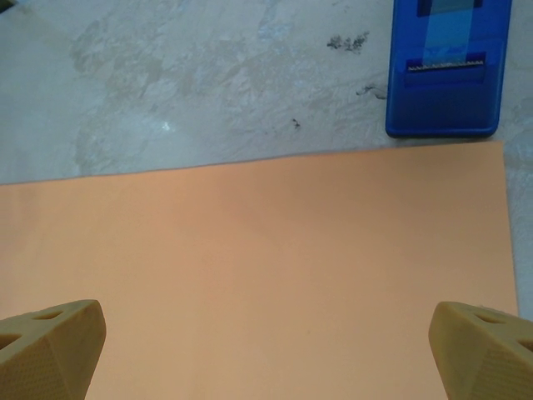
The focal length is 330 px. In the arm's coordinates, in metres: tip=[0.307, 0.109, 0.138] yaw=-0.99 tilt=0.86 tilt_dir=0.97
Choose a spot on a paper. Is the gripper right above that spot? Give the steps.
Paper: at (289, 278)
Spot straight below the gripper: (350, 309)
Offset right in the image: about -0.040 m
Offset up in the image: about 0.019 m
Image right, in the arm's axes = (cos(yaw), sin(yaw)) = (cos(-0.99), sin(-0.99)) = (0.549, -0.836)
Image up, in the arm's axes = (-sin(yaw), cos(yaw)) = (0.836, 0.549)
Move = offset right * image right + offset up * image up = -0.040 * (0.549, -0.836) + 0.019 * (0.836, 0.549) = (-0.006, 0.044) m
Target = tip + move = (0.307, 0.109) + (-0.006, 0.044) = (0.301, 0.153) m
Distance to move = sqrt((-0.006)^2 + 0.044^2) = 0.044 m
Lined up (within 0.02 m)? 0.044 >= 0.02, so no
